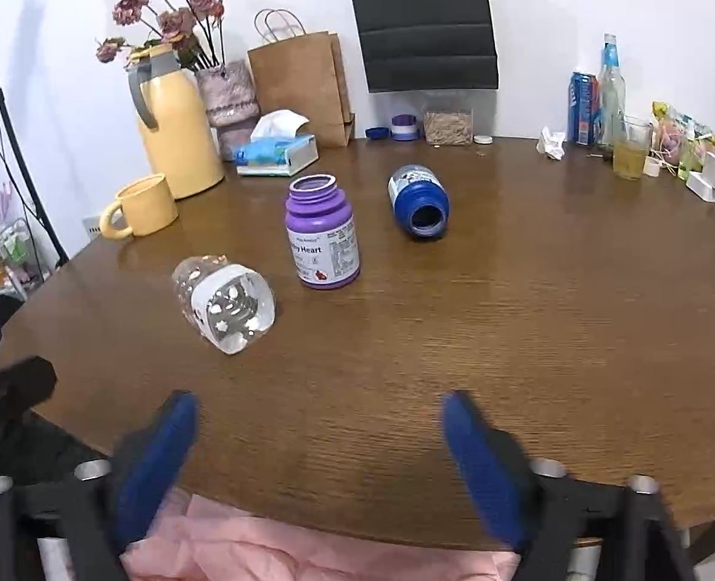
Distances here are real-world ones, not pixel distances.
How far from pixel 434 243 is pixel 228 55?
2.329ft

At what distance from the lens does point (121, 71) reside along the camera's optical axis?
0.793 metres

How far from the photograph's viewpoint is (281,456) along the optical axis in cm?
22.0

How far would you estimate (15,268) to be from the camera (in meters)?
1.251

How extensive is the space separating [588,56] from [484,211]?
53.4 centimetres

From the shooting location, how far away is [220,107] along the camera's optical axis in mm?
708

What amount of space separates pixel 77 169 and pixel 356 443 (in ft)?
4.666

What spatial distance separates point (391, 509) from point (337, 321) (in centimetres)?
17.1

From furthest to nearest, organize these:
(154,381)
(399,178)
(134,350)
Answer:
(399,178) > (134,350) > (154,381)

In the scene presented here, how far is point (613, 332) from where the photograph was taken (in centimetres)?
26.5

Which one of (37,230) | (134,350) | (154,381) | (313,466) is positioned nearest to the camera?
(313,466)

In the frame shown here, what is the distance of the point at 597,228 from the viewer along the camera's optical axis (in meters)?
0.396

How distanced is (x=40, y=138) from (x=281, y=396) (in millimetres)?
1535

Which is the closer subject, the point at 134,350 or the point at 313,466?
the point at 313,466

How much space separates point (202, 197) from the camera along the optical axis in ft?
2.055

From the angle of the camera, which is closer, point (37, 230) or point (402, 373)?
point (402, 373)

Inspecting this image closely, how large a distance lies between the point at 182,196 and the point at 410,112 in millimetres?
519

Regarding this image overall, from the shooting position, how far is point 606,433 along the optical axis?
19.6cm

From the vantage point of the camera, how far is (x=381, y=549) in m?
0.180

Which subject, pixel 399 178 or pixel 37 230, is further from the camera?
pixel 37 230

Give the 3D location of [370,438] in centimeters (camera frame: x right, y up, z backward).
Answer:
(0.9, -9.4, -22.6)

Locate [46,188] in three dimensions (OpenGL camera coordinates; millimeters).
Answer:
(-1295, 441, -1121)

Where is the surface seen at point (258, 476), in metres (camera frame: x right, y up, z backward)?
(-0.060, -0.118, -0.209)
